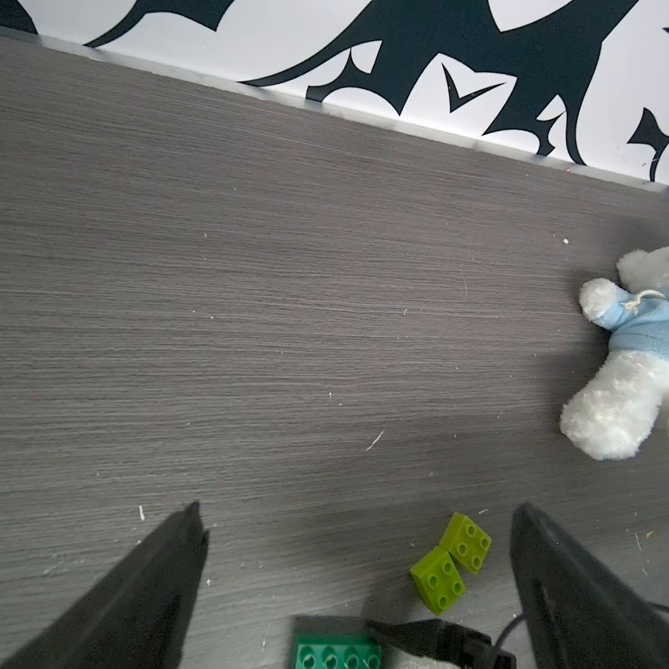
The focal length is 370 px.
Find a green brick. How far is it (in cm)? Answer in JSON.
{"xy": [435, 575], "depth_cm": 29.9}
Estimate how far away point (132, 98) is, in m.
0.37
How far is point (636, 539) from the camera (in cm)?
39.7
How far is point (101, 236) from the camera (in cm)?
31.9
